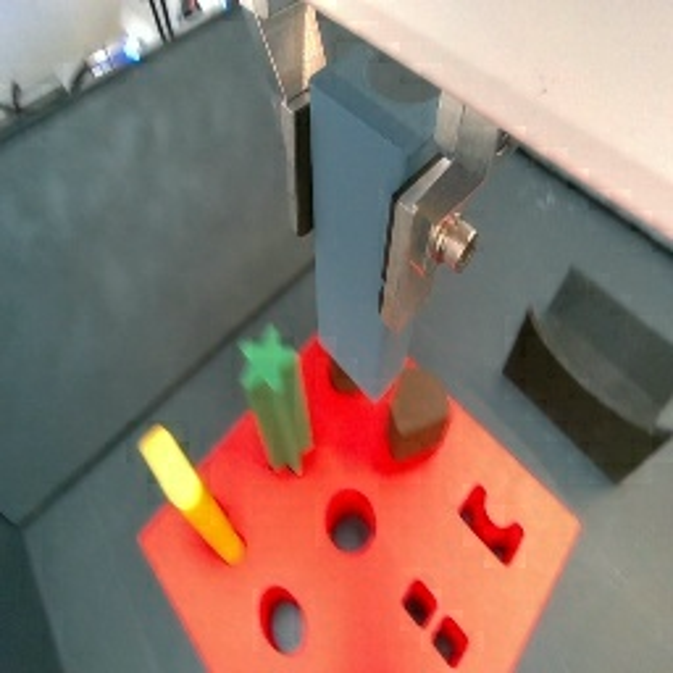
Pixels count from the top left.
Of the spot at pixel (x=642, y=611) and the spot at pixel (x=64, y=474), the one farther from the camera is the spot at pixel (x=64, y=474).
Along the camera's viewing axis, the spot at pixel (x=53, y=500) is 14.7 in out.
The spot at pixel (x=214, y=74) is at a depth of 16.1 in.
The 3D distance between the spot at pixel (x=642, y=611) and the spot at pixel (x=335, y=287) comes to 12.7 in.
Comparing the spot at pixel (x=193, y=453) and the spot at pixel (x=335, y=287), the smaller distance from the camera belongs to the spot at pixel (x=335, y=287).
